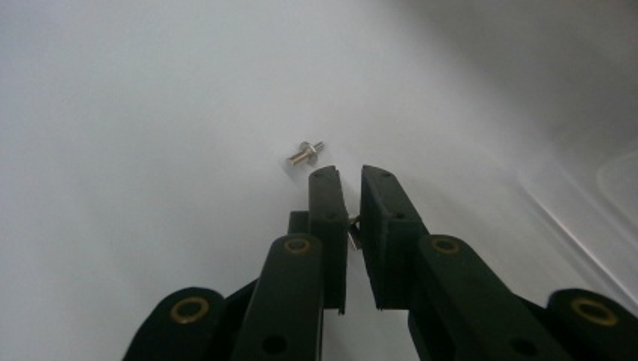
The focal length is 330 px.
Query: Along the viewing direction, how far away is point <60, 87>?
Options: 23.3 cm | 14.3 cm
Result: 14.3 cm
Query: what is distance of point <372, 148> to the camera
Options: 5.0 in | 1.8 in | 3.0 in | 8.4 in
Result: 5.0 in
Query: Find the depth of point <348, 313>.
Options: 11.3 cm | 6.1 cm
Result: 11.3 cm
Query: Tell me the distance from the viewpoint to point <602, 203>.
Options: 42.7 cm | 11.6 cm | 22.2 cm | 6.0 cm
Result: 11.6 cm
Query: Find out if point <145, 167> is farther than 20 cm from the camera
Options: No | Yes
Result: No
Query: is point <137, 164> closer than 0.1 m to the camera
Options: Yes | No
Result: No
